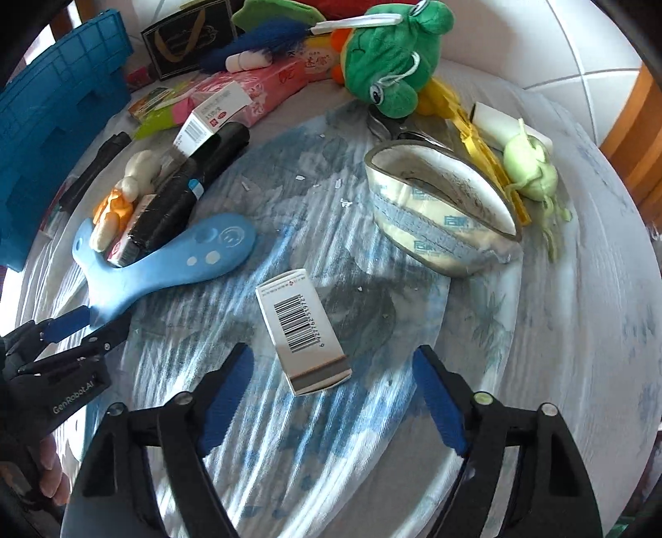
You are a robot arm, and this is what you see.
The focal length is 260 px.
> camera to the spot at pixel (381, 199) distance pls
Approx. 15.3 centimetres.
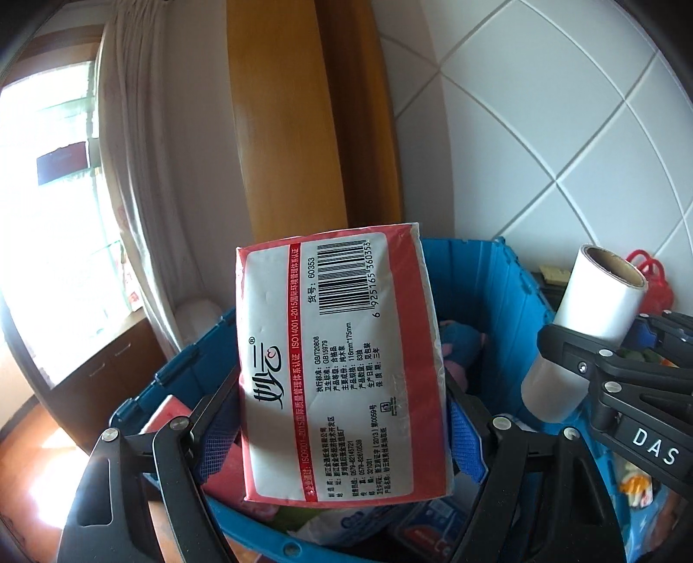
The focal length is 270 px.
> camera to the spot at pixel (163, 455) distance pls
Approx. 5.2 centimetres.
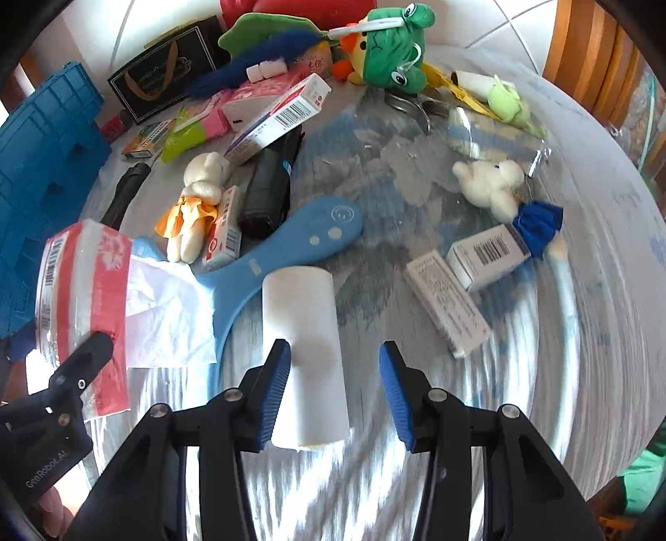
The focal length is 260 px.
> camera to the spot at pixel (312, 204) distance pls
Approx. 20.3 centimetres.
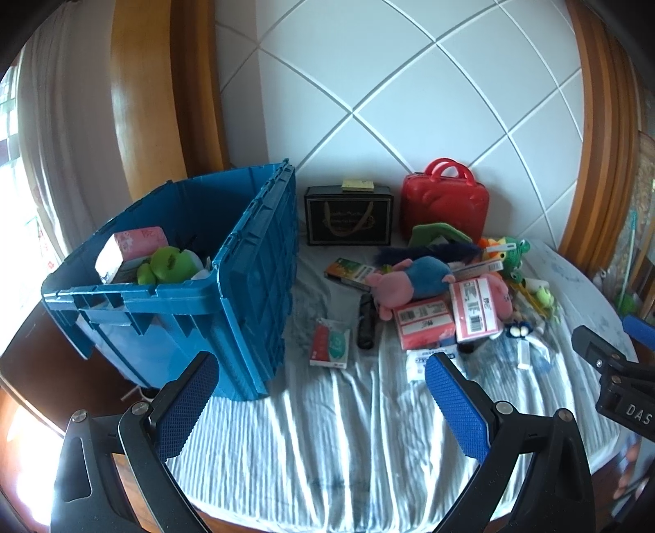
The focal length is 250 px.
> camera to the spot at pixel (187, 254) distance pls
Approx. 36.0 centimetres.
